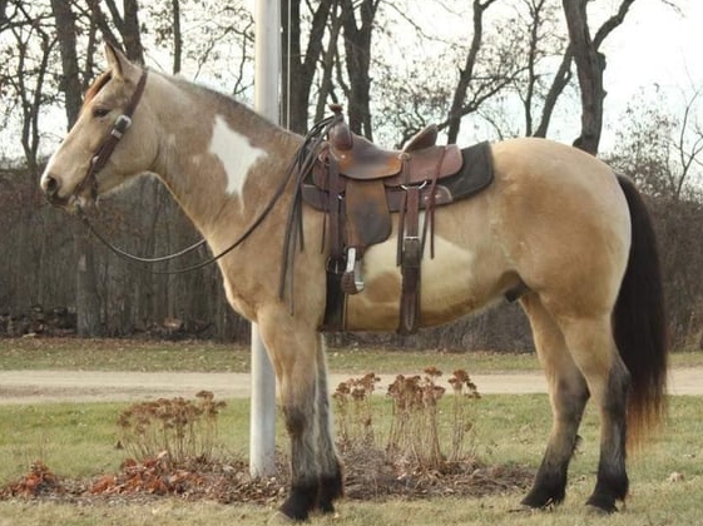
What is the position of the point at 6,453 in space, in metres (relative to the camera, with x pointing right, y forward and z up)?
(-2.55, 7.44, -1.41)

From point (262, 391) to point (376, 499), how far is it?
0.96 m

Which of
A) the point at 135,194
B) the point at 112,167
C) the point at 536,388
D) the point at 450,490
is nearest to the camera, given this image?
the point at 112,167

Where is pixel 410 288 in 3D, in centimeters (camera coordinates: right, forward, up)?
(28, 477, -12)

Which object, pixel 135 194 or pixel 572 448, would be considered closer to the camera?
pixel 572 448

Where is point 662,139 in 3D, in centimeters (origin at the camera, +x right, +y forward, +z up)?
(443, 1399, 176)

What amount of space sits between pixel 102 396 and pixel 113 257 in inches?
202

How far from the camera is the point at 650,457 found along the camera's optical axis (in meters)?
6.91

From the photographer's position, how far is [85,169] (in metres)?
4.76

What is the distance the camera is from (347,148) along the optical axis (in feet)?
16.1

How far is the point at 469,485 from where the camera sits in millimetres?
5954

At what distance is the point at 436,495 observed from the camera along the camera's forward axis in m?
5.71

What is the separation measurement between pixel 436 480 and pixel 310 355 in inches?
67.3

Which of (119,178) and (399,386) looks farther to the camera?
(399,386)

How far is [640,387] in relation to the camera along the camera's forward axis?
4.95 m

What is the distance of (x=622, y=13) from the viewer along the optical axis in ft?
46.1

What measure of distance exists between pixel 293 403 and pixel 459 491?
1.54 metres

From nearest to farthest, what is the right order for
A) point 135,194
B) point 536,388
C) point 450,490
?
point 450,490
point 536,388
point 135,194

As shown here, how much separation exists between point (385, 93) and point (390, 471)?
31.8 feet

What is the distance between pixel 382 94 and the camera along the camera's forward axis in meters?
14.9

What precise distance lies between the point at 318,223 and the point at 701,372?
811cm

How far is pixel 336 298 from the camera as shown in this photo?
4854 mm
